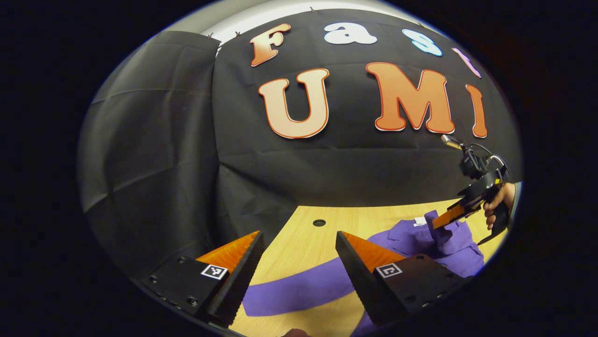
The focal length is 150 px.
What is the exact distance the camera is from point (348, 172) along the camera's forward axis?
2.061 ft

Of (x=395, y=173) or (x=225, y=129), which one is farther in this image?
(x=225, y=129)

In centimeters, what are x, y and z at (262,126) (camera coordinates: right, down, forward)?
(-17.5, -24.5, 67.0)

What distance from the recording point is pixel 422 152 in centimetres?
46.5

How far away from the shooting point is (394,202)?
2.028 ft

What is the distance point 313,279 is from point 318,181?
48.6 cm

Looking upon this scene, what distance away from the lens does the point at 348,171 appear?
62.7cm

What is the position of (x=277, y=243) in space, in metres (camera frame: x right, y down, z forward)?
(-0.083, 0.310, 0.504)

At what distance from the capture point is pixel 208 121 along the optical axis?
2.281ft

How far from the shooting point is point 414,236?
364 mm

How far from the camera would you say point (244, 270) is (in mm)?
81

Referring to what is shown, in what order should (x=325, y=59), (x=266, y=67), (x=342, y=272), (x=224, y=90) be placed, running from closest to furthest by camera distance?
(x=342, y=272) → (x=325, y=59) → (x=266, y=67) → (x=224, y=90)

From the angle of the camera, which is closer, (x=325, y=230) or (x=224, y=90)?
(x=325, y=230)

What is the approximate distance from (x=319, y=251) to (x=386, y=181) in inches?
17.17

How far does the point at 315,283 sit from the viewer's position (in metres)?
0.294

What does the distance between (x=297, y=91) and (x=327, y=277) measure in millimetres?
757

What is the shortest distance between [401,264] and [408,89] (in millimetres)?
638
